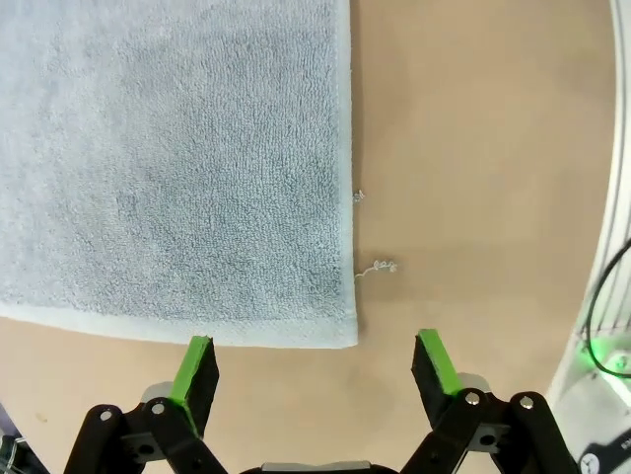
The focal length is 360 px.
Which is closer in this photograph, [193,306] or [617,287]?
[193,306]

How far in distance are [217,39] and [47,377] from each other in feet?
1.08

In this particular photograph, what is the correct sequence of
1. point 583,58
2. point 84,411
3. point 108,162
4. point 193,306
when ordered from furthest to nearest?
point 84,411 → point 193,306 → point 108,162 → point 583,58

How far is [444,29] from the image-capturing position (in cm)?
13.7

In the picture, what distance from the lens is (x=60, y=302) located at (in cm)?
21.8

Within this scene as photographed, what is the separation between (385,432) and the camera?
23.1 centimetres

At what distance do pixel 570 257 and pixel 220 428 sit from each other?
0.885 ft

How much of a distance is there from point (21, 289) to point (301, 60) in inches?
10.70

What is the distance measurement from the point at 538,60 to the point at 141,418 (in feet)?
0.72

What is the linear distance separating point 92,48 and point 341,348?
0.744 ft

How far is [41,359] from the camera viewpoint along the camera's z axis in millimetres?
252

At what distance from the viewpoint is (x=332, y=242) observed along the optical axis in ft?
0.59

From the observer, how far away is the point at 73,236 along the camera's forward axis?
196mm

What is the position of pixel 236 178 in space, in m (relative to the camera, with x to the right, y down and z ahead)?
(-0.039, -0.033, 0.174)

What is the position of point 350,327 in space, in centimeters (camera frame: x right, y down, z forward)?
(2.1, 4.7, 19.9)

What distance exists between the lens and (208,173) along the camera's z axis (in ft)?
0.57

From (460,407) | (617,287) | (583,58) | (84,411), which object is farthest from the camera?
(617,287)

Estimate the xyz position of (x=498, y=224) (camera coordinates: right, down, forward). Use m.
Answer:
(0.096, -0.010, 0.169)

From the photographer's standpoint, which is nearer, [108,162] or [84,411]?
[108,162]

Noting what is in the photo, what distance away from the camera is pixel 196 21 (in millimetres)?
145

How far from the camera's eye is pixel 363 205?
6.82 inches

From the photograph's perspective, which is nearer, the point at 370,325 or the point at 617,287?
the point at 370,325

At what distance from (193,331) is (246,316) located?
0.04 m
